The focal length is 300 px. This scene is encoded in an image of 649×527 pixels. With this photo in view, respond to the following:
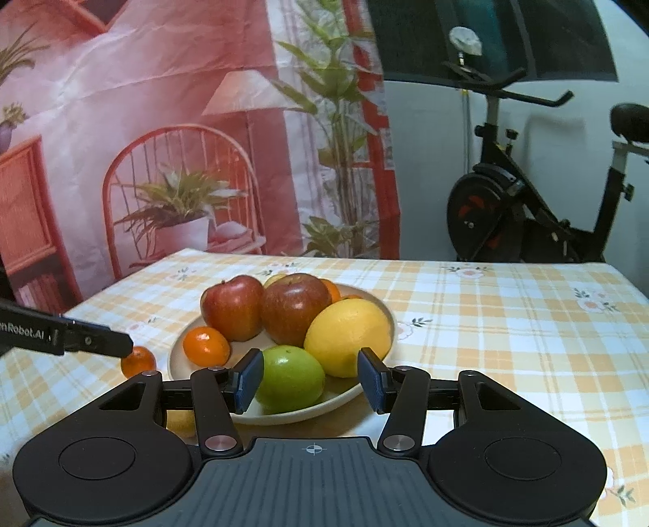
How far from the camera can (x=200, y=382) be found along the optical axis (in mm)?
86

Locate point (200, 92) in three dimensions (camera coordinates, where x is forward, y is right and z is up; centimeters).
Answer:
(61.7, -27.8, 48.1)

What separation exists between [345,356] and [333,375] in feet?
0.078

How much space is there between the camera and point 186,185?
0.684 m

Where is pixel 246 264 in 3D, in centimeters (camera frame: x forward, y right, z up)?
(51.6, -11.1, 3.2)

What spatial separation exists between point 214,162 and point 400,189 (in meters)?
1.000

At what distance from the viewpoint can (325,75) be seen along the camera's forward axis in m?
0.756

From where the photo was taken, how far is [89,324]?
0.540 ft

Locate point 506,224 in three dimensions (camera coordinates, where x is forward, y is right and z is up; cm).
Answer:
(101.9, 78.8, 23.7)

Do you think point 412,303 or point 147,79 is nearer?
point 412,303

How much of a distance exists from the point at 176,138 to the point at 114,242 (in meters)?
0.299

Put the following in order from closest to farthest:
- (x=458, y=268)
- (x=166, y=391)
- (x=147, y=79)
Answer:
(x=166, y=391), (x=458, y=268), (x=147, y=79)

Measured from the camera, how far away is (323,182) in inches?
34.23

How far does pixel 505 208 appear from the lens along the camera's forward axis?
0.978m

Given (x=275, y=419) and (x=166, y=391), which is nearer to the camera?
(x=166, y=391)

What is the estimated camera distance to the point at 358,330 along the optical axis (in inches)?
7.71

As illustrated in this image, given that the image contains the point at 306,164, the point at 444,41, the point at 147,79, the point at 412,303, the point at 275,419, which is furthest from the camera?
the point at 444,41

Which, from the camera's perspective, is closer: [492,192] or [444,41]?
[492,192]

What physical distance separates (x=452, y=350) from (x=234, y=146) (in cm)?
70.7

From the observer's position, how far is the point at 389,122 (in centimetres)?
90.6

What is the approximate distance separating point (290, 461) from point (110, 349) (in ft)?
0.576

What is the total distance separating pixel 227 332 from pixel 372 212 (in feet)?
2.674

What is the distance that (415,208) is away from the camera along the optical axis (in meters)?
1.440
